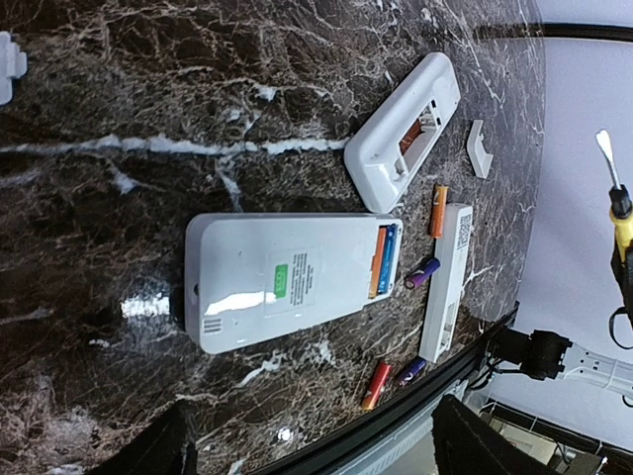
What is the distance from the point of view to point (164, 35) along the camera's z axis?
0.331 ft

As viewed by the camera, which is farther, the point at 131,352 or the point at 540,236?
the point at 540,236

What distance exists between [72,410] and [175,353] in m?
0.05

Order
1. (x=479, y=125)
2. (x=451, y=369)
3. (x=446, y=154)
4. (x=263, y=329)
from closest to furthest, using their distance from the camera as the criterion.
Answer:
1. (x=263, y=329)
2. (x=446, y=154)
3. (x=479, y=125)
4. (x=451, y=369)

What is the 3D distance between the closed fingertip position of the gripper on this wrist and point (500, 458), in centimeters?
5.5

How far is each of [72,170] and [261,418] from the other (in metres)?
0.16

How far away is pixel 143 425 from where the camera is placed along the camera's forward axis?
126 millimetres

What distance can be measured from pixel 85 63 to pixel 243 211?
8.7 cm

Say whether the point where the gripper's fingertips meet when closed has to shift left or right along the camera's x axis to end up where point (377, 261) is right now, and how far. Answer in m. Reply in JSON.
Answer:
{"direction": "right", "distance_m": 0.038}

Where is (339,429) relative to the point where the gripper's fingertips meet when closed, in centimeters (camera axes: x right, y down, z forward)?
(2.3, 9.8, 14.8)

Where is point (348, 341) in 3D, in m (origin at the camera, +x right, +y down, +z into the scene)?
(0.027, 0.069, 0.219)

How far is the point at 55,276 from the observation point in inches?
3.69

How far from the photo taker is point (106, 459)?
0.11m

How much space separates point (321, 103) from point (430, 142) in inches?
3.21

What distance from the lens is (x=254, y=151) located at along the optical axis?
0.460 ft

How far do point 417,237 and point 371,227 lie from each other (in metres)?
0.09

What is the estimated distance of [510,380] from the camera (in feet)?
2.36

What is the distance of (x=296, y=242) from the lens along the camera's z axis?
14.3cm

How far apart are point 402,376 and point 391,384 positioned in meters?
0.01

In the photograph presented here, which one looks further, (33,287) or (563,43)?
(563,43)

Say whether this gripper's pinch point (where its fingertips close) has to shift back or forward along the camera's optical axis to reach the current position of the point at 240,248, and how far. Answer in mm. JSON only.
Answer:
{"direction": "forward", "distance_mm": 33}

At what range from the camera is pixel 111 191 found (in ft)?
0.34

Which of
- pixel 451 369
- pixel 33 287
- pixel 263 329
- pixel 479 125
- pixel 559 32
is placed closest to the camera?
pixel 33 287

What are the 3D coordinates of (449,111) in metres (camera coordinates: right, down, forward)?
(0.098, -0.088, 0.210)

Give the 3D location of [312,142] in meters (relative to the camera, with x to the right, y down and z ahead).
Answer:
(0.002, -0.046, 0.161)

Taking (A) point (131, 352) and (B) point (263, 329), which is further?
(B) point (263, 329)

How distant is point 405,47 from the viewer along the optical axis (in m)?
0.20
